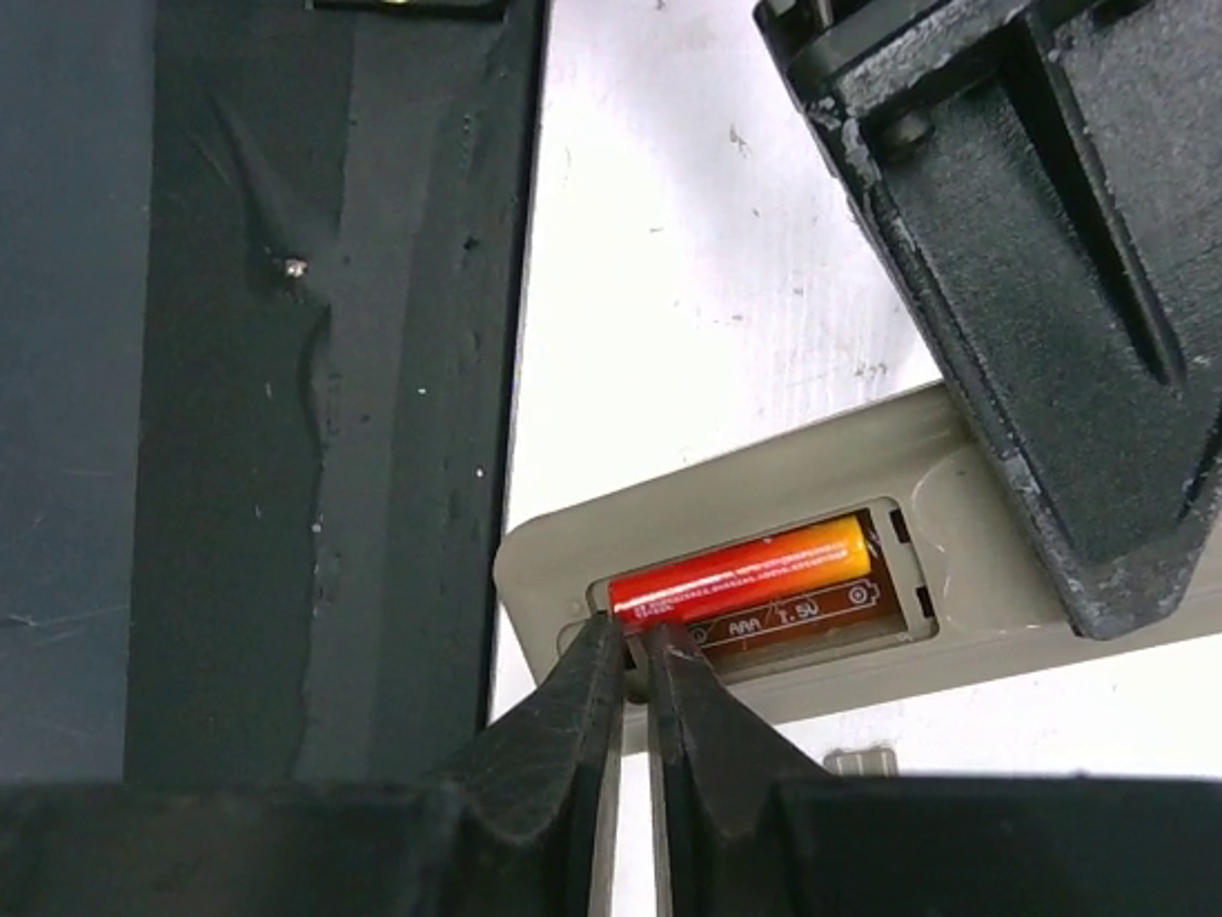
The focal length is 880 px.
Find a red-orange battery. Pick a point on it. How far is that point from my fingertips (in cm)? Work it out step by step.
Where the fingertips would meet: at (634, 642), depth ≈ 14.9 cm
Red-orange battery: at (822, 555), depth ≈ 13.5 cm
Forward = object depth - fingertip depth = 13.5 - 14.9 = -1.4 cm
Right of the fingertips ≈ 2.9 cm
Down from the fingertips ≈ -1.5 cm
Distance = sqrt(forward^2 + right^2 + down^2) = sqrt((-1.4)^2 + 2.9^2 + (-1.5)^2) = 3.6 cm
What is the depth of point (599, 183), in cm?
29.1
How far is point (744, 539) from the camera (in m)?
0.142
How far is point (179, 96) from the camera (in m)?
0.302
